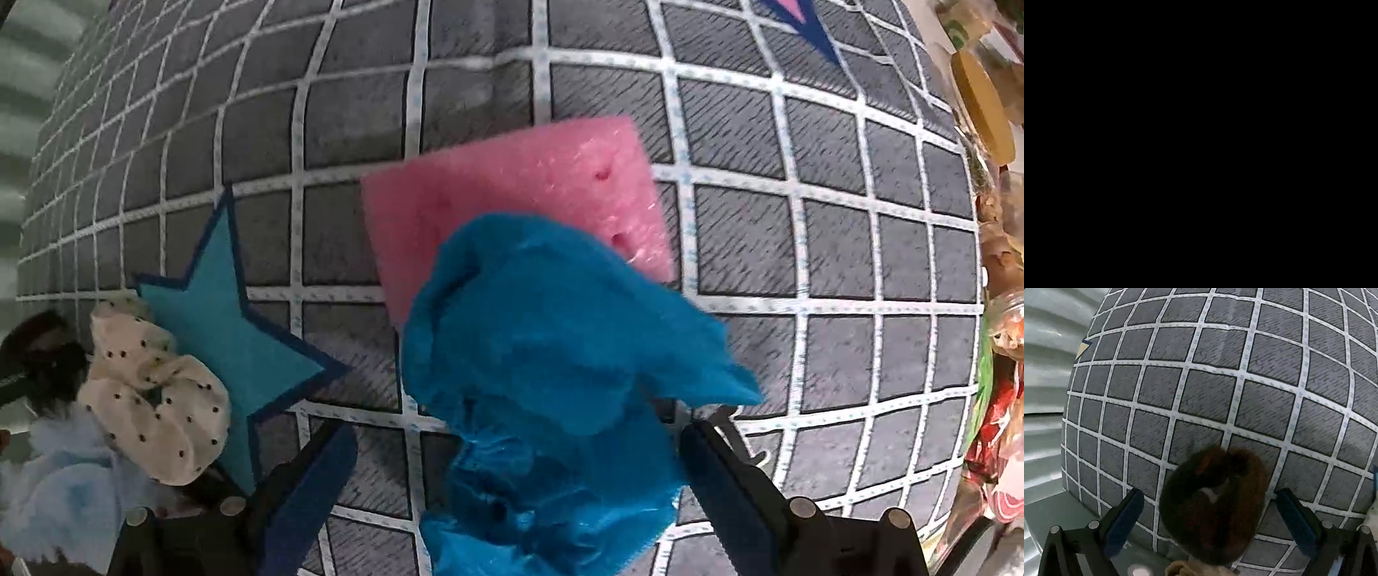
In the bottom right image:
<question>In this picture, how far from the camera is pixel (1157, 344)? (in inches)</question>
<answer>I'd say 5.1 inches.</answer>
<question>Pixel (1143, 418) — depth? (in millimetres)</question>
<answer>Estimated at 142 millimetres.</answer>
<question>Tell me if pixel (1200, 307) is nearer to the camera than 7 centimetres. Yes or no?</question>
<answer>no</answer>
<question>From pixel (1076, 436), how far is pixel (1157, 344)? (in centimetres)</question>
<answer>Somewhere around 17.7 centimetres.</answer>
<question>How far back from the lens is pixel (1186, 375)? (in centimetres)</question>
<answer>12.6 centimetres from the camera.</answer>
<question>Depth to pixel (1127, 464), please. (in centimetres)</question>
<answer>Its depth is about 15.7 centimetres.</answer>
